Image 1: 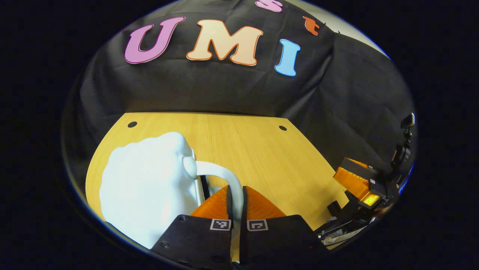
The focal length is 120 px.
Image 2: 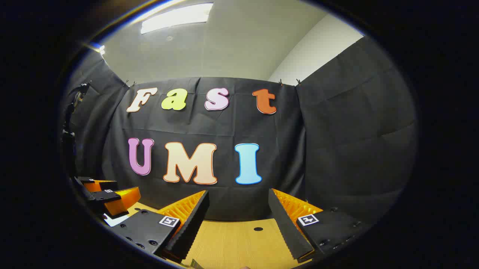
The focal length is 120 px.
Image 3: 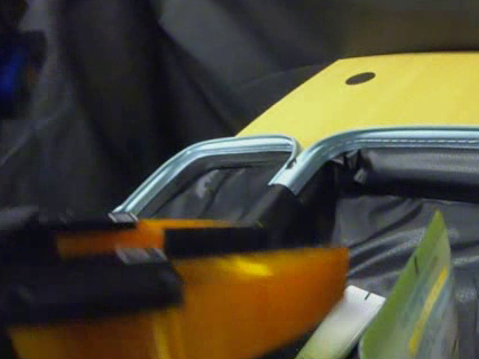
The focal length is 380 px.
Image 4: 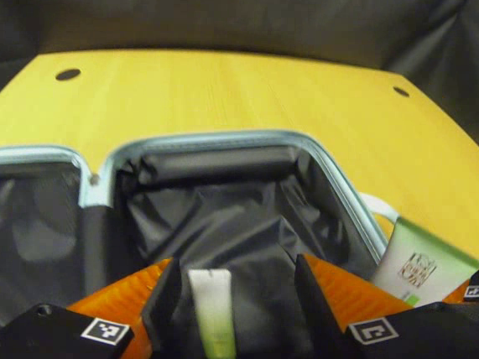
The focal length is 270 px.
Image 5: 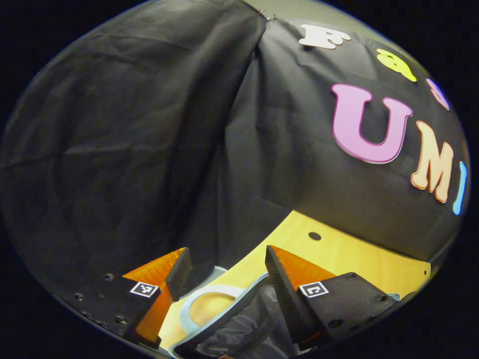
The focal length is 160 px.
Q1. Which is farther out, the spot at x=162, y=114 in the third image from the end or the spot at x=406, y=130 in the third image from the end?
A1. The spot at x=162, y=114 in the third image from the end is further.

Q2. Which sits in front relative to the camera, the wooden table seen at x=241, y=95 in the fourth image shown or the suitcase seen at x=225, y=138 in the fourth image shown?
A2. The suitcase is closest.

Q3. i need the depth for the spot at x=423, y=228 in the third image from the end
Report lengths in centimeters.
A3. 26.9 centimeters from the camera.

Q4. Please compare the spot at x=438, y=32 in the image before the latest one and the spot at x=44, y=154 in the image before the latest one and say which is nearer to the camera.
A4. The spot at x=44, y=154 in the image before the latest one sits closer.

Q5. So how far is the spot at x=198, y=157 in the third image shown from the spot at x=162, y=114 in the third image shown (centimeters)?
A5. Best guess: 49.5 centimeters.

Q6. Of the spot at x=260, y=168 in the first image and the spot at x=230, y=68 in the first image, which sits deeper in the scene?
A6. The spot at x=230, y=68 in the first image, by depth.

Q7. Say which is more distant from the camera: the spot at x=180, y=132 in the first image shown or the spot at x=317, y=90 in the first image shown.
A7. The spot at x=317, y=90 in the first image shown, I'd say.

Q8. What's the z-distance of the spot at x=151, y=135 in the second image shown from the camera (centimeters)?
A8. Around 71.0 centimeters.

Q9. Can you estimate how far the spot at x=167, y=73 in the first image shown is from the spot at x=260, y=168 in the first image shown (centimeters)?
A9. Just about 60.9 centimeters.

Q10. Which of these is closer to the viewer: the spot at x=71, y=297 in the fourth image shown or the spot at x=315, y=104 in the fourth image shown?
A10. The spot at x=71, y=297 in the fourth image shown is the nearer one.

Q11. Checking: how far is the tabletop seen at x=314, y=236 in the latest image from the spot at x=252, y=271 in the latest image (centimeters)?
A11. It's about 30.2 centimeters.

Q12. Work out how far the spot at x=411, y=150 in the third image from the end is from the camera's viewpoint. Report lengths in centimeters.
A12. It's roughly 28.4 centimeters from the lens.

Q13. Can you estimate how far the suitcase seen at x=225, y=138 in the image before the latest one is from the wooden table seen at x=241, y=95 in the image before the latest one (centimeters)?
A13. 23.5 centimeters or so.

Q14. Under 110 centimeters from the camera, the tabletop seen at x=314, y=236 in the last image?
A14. yes

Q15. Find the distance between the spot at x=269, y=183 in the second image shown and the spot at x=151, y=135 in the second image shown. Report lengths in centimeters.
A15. That's roughly 92.7 centimeters.

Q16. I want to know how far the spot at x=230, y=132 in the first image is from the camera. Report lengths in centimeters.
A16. The spot at x=230, y=132 in the first image sits about 54.2 centimeters away.

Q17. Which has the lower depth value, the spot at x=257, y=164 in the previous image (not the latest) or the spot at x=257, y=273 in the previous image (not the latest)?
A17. It's the spot at x=257, y=273 in the previous image (not the latest).

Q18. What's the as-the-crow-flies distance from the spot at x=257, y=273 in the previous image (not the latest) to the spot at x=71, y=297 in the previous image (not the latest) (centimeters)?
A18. They're about 16.4 centimeters apart.

